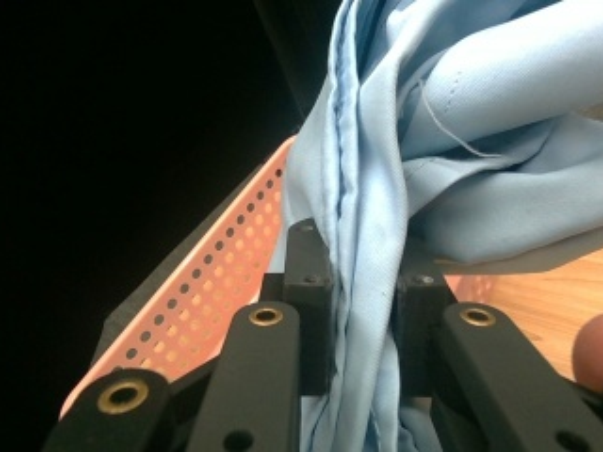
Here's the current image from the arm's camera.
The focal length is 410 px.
**Point to the basket wall, then give the depth in millimetres.**
(215, 283), 349 millimeters

**From where this photo was taken, how far away is the cloth at (368, 283)?**
82 millimeters

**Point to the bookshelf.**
This photo doesn't show any bookshelf.

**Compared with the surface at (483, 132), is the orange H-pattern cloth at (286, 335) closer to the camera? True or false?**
There isn't an orange H-pattern cloth in this view.

